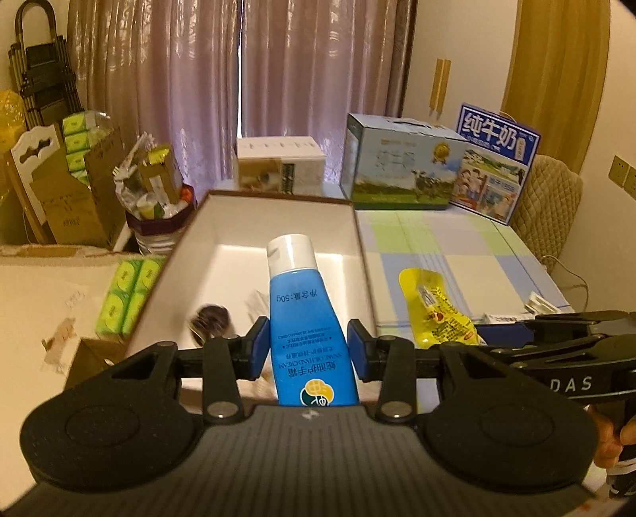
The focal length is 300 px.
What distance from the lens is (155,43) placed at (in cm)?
102.9

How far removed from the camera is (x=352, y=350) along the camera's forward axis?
0.122 metres

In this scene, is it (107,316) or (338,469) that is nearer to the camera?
(338,469)

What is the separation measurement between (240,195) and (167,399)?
422 millimetres

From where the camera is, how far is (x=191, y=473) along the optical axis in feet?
0.129

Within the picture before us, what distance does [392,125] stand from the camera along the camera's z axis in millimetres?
569

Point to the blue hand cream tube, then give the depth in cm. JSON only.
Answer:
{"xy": [302, 310], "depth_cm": 13.6}

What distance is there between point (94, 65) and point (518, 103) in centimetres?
189.6

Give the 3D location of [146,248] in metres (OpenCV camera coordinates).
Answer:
(-0.613, -0.015, 0.994)

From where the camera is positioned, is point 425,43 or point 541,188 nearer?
point 541,188

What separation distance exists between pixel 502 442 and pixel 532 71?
36.49 inches

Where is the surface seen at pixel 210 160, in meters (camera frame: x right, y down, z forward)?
(-0.533, -0.495, 1.475)

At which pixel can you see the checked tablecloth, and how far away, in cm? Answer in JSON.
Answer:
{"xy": [457, 247], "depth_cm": 57.5}

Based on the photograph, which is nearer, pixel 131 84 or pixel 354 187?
pixel 354 187

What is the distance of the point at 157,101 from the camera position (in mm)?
1226

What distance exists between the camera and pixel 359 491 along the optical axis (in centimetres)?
3.8

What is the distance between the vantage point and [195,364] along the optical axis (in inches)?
3.44

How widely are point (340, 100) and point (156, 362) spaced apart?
148.1 cm

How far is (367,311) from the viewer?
1.000 feet
